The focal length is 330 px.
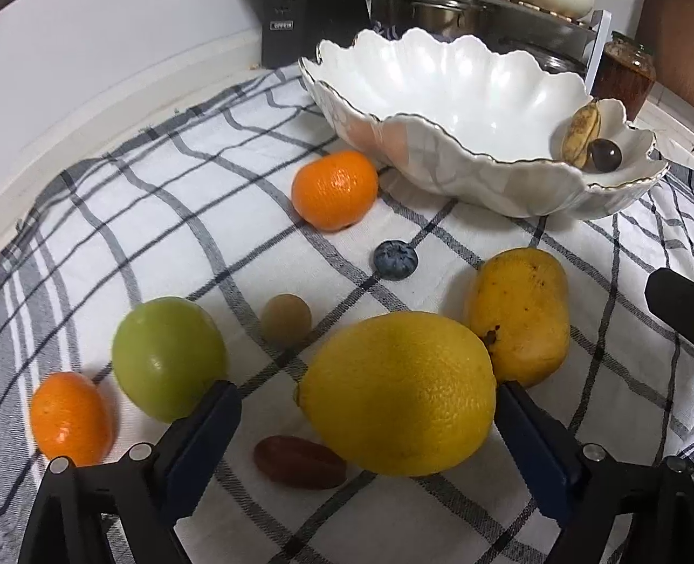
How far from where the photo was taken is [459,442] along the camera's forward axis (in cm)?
8.2

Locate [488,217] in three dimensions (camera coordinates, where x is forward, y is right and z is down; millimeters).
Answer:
(194, 89, -41)

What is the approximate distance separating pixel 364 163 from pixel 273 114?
0.178 meters

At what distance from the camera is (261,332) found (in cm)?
13.7

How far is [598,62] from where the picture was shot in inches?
11.49

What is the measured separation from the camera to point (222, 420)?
93mm

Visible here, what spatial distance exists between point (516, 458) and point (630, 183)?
0.139 m

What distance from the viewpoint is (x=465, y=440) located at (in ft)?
0.271

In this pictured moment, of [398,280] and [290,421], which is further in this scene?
[398,280]

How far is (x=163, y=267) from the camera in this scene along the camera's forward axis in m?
0.178

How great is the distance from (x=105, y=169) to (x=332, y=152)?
8.96 inches

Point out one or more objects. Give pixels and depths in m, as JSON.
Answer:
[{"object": "lemon", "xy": [398, 392], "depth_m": 0.084}, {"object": "small banana", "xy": [581, 133], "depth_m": 0.206}, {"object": "scalloped white bowl", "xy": [479, 88], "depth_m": 0.290}, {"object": "dark round fruit", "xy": [605, 155], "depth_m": 0.189}]

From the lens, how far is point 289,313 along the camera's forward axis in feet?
0.448

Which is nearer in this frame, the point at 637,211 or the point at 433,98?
the point at 637,211

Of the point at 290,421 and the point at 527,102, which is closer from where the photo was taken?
the point at 290,421

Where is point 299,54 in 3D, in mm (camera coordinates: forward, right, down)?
(357, -66, -296)

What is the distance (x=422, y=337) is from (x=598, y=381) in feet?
0.369

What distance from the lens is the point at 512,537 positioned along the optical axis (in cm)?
8.9
